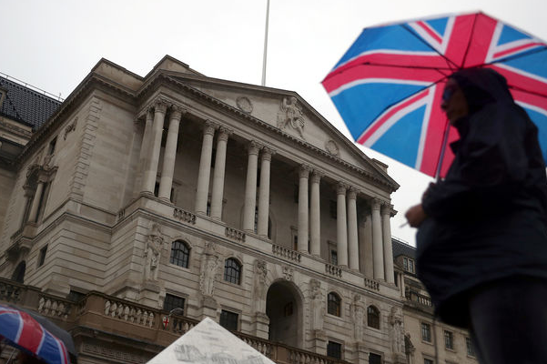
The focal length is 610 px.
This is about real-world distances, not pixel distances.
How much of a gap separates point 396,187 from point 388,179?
1.08 metres

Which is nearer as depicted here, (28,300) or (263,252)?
(28,300)

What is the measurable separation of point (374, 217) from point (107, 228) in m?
20.5

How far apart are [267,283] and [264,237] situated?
3.07 metres

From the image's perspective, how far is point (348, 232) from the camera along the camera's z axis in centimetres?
4539

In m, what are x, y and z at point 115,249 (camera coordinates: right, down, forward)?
(-8.84, 3.78, 34.44)

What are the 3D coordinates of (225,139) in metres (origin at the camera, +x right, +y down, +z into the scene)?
(-3.14, -2.76, 39.79)

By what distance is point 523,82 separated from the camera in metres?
4.62

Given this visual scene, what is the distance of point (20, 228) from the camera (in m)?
39.9

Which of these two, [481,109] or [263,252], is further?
[263,252]

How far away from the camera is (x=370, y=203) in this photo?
47417 mm

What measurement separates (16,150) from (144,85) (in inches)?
546

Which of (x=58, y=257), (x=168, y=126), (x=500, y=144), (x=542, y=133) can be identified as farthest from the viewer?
(x=168, y=126)

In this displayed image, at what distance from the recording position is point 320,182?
45.8 m

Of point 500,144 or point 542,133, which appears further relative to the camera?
point 542,133

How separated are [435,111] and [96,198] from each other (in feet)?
109

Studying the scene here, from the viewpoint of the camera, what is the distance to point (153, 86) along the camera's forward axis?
127 feet

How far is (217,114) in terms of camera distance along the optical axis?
4023 centimetres

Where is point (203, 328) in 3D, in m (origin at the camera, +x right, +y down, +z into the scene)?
(-1.23, 2.57, 10.86)

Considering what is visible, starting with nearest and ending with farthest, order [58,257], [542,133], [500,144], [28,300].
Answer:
[500,144] → [542,133] → [28,300] → [58,257]

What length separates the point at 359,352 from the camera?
3897 centimetres

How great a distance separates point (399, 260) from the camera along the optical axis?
62354 mm

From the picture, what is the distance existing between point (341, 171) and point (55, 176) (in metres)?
20.0
